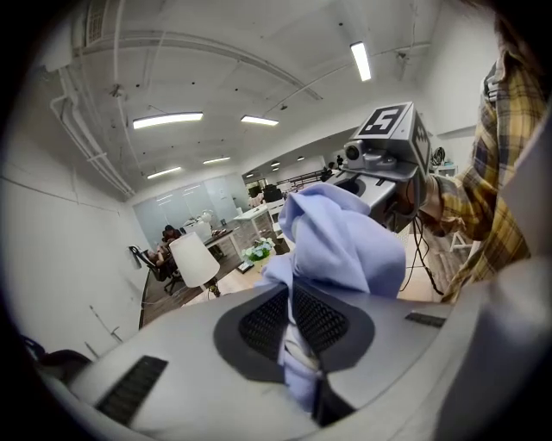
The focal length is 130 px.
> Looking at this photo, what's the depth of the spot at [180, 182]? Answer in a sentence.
The spot at [180, 182] is at a depth of 4.30 metres.
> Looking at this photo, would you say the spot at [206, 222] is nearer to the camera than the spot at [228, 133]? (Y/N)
Y
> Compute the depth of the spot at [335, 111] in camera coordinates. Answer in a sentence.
The camera is separated from the spot at [335, 111] by 3.10 metres.
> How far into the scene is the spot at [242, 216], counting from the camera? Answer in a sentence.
The camera depth at the spot at [242, 216] is 2.43 metres.
